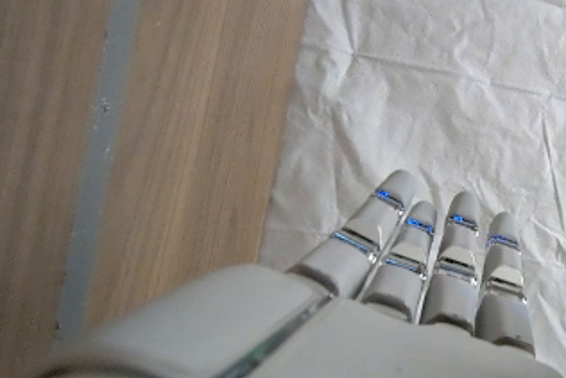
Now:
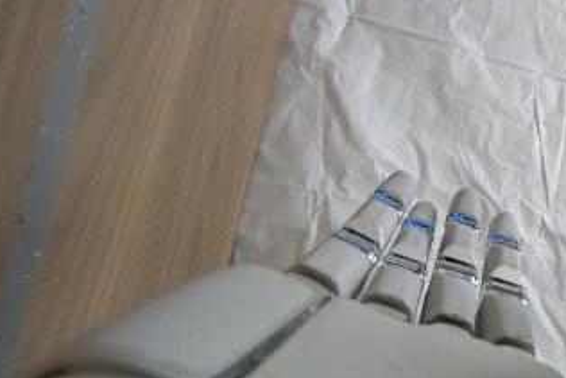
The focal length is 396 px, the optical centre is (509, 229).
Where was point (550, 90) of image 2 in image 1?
[558, 111]
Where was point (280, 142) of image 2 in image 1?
[292, 187]
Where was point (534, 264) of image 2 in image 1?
[552, 286]
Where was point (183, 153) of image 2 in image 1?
[203, 219]
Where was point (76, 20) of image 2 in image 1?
[98, 119]
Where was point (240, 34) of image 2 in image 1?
[250, 91]
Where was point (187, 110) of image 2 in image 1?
[204, 177]
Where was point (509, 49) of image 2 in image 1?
[515, 73]
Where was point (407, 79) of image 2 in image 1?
[415, 113]
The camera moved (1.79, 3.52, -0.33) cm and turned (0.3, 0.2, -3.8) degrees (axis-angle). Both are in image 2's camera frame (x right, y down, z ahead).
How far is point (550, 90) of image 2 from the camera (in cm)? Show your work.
In image 1: (558, 111)
Lens distortion: small, but non-square pixels can throw off triangulation
Estimated depth ≈ 53.9 cm
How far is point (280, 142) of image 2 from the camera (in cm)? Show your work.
In image 1: (292, 187)
Lens distortion: small, but non-square pixels can throw off triangulation
Estimated depth ≈ 46.2 cm
